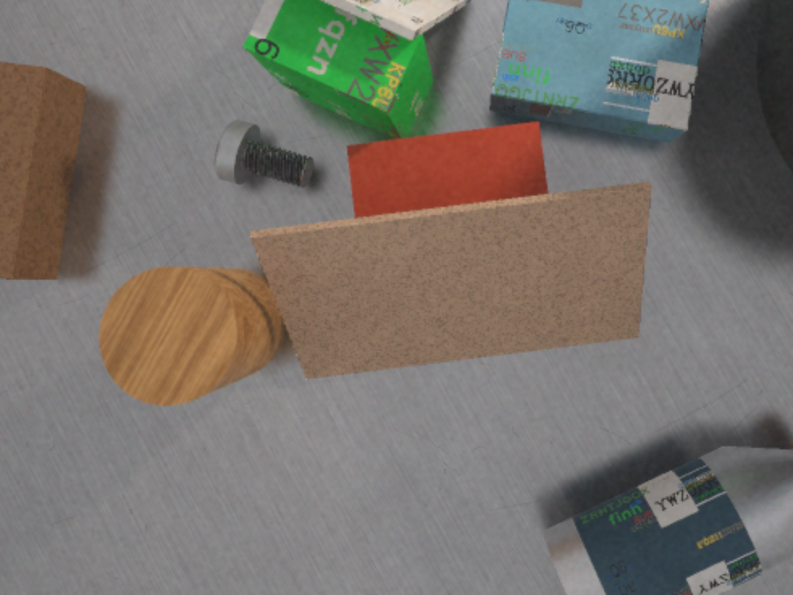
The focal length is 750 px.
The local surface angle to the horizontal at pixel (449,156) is 0°.
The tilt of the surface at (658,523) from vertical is 49°.
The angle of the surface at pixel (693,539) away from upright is 74°.
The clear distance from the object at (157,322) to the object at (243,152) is 41 mm.
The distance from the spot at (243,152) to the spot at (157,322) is 95 mm.
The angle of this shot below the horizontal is 84°.
